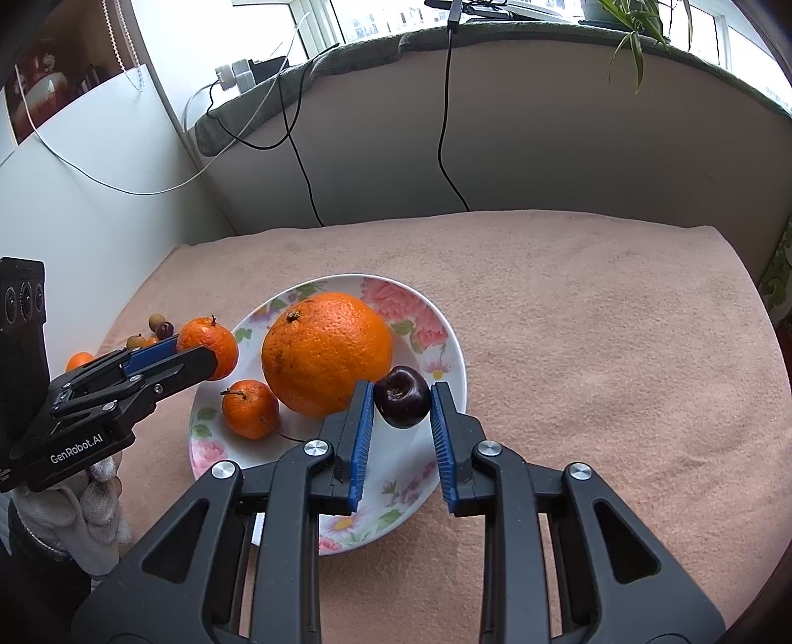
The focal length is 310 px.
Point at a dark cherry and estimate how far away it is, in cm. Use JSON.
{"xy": [402, 399], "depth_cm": 11.0}
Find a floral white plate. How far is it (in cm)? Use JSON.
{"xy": [402, 466], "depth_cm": 13.0}
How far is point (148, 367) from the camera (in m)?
0.116
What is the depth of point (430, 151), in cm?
35.8
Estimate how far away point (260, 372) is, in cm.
20.0
